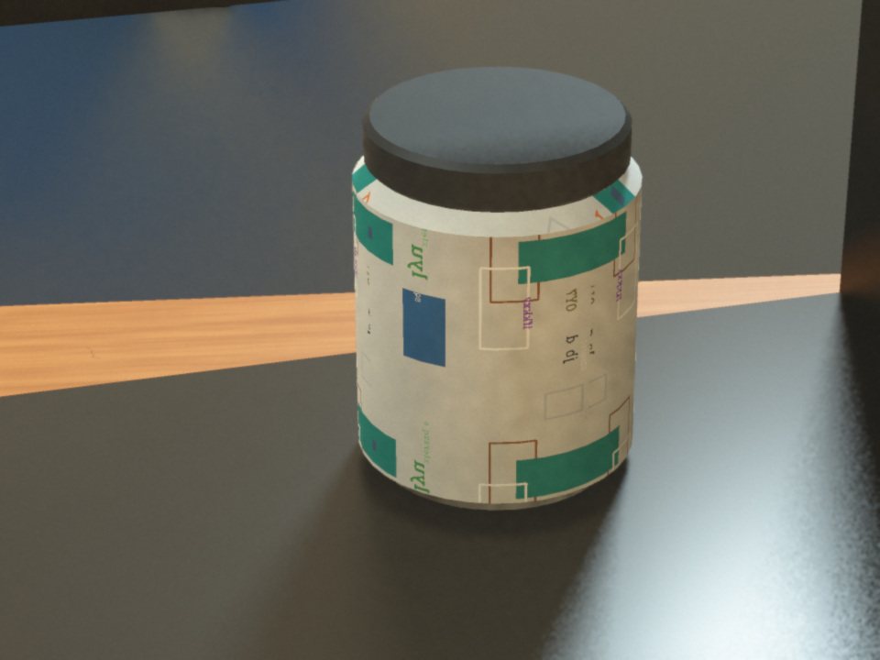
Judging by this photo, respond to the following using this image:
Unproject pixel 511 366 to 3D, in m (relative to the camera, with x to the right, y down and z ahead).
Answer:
(0.021, 0.011, 0.710)

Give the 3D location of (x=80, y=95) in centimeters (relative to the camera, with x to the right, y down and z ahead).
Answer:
(-45.7, -29.8, 310.6)

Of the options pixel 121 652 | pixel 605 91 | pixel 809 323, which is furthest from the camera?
pixel 809 323

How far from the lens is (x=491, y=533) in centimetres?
72.7

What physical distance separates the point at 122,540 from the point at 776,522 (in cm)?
19.5

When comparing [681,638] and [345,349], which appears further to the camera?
[345,349]

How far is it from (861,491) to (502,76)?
168mm

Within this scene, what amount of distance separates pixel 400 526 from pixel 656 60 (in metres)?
2.528

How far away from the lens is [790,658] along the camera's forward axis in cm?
66.9

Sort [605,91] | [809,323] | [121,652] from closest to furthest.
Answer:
[121,652] → [605,91] → [809,323]

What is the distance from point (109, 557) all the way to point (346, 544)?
0.069m

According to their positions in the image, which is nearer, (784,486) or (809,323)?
(784,486)

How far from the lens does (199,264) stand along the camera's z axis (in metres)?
2.666

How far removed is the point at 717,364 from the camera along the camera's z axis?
0.821 meters

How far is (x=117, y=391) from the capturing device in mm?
806

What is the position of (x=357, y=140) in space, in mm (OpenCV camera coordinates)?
(-100, -230, 2971)

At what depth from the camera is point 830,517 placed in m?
0.734

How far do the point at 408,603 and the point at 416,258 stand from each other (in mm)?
99

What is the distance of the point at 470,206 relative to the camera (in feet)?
2.266

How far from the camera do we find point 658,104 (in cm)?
306.8

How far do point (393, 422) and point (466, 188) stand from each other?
3.30 inches

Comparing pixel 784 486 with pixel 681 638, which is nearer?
pixel 681 638

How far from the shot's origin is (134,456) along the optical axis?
0.768m
